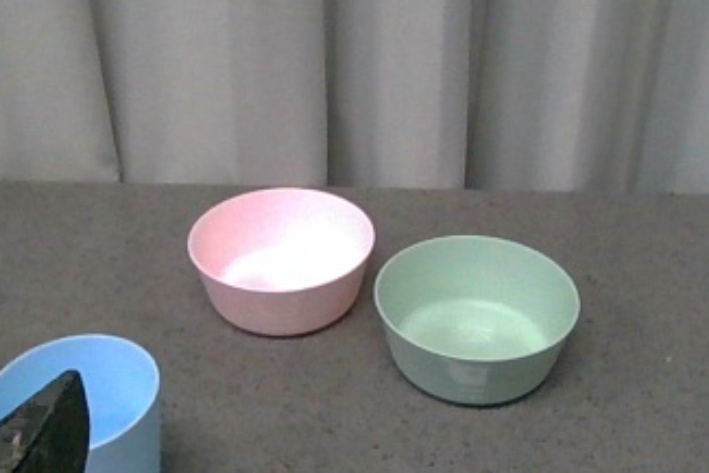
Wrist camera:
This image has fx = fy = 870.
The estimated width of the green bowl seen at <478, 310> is 12 centimetres.
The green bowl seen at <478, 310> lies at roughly 56 centimetres from the camera.
